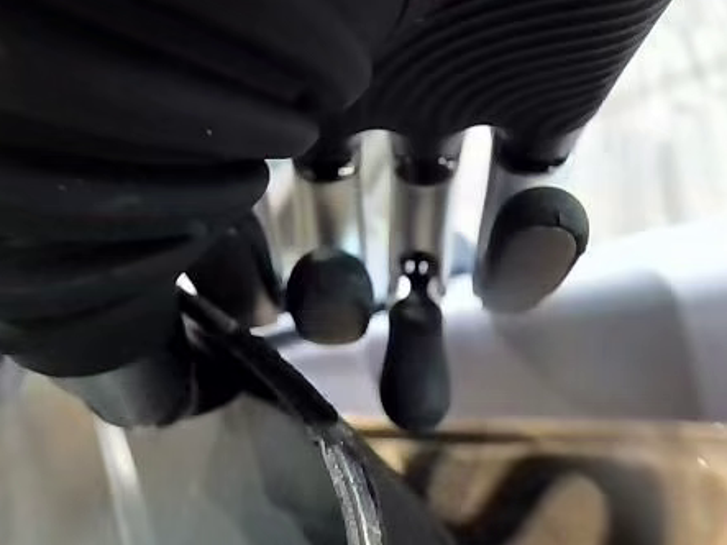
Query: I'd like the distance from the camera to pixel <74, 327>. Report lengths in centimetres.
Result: Roughly 6.5cm.
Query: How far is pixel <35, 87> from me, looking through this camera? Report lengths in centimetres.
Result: 4.6cm from the camera.
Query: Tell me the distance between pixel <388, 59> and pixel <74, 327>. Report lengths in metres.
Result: Best guess: 0.058m.
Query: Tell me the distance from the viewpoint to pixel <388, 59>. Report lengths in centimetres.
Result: Roughly 7.5cm from the viewpoint.
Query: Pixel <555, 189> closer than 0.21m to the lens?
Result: yes
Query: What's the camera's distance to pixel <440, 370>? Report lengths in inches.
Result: 4.5in from the camera.
